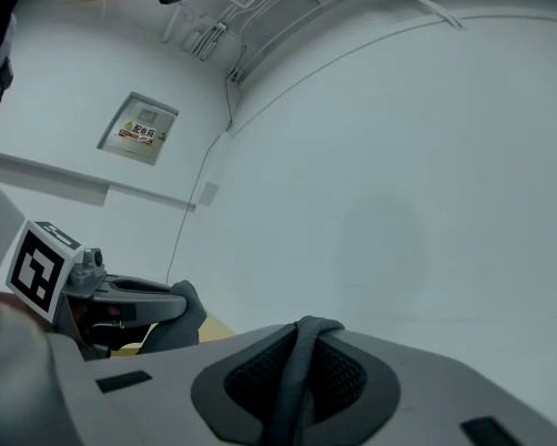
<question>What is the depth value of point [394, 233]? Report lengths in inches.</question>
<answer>Around 13.5in.</answer>
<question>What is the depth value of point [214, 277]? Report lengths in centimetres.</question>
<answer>98.2cm or so.</answer>
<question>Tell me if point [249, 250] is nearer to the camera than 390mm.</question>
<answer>No</answer>
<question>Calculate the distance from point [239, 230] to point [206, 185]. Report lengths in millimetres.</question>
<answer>I get 593mm.</answer>
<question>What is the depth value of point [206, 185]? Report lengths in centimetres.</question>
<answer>124.8cm.</answer>
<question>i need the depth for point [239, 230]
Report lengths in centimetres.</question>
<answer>Estimated at 88.1cm.</answer>
